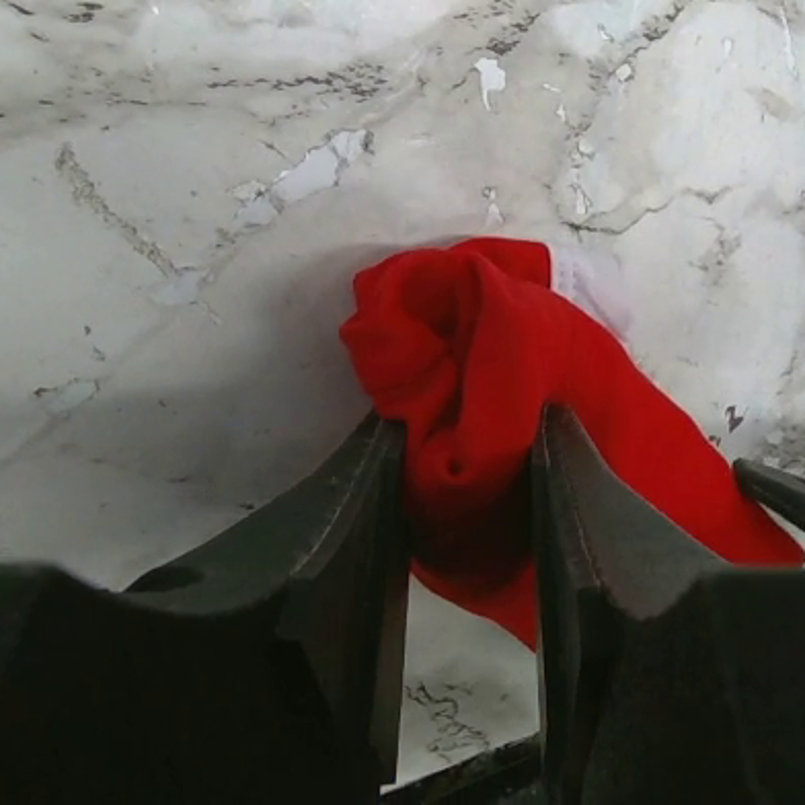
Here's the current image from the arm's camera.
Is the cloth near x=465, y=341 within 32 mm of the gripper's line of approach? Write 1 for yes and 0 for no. 1
